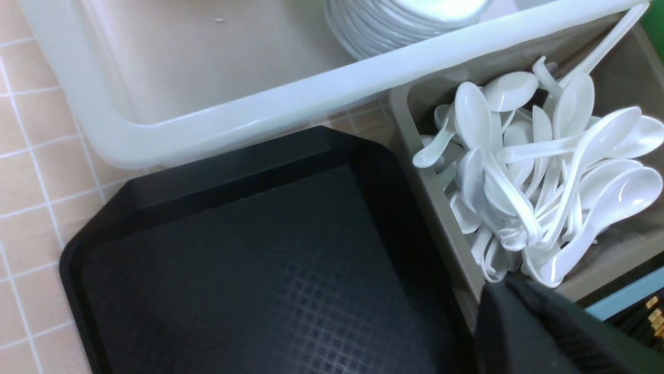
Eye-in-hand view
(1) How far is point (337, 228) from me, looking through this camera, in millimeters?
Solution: About 442 mm from the camera.
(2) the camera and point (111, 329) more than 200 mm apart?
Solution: yes
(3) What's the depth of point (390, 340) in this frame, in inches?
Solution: Roughly 17.1 in.
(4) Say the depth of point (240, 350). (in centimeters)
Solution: 39.6 cm or so.
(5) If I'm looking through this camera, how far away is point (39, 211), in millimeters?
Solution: 379 mm.
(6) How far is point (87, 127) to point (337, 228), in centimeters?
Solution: Just about 23.6 cm.
